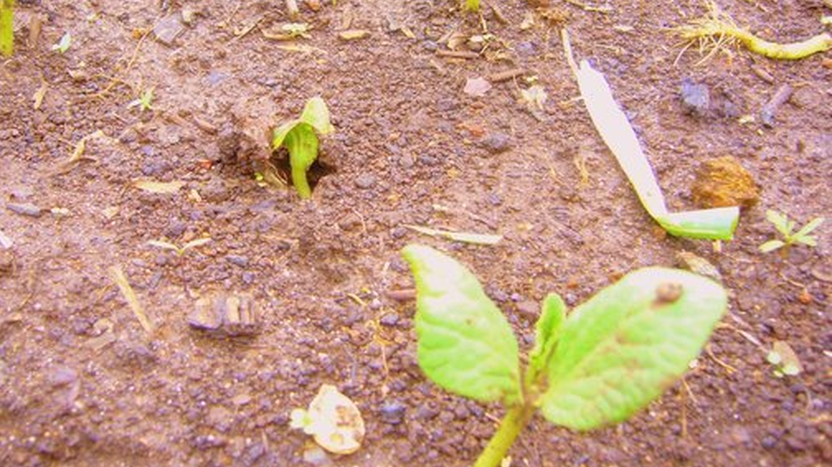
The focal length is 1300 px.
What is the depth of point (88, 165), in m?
0.353
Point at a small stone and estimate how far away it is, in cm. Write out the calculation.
Location: (723, 183)
Edge pixels: (695, 180), (760, 190)
Size in pixels = sqrt((760 - 695)^2 + (190 - 180)^2) = 66 px
Real size: about 1.7 cm
Depth = focal length * real size / size in pixels = 1300 * 1.7 / 66 = 33.5 cm
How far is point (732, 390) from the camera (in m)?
0.307
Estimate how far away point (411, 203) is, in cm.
34.5
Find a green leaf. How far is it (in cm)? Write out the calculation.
Location: (629, 345)
Edge pixels: (547, 416), (710, 279)
Size in pixels = sqrt((710 - 547)^2 + (416 - 279)^2) = 213 px
Real size: about 4.3 cm
Depth = focal length * real size / size in pixels = 1300 * 4.3 / 213 = 26.2 cm
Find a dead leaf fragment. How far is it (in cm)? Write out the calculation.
Location: (332, 421)
Edge pixels: (309, 405), (360, 441)
Size in pixels = sqrt((360 - 309)^2 + (441 - 405)^2) = 62 px
Real size: about 1.5 cm
Depth = focal length * real size / size in pixels = 1300 * 1.5 / 62 = 31.5 cm
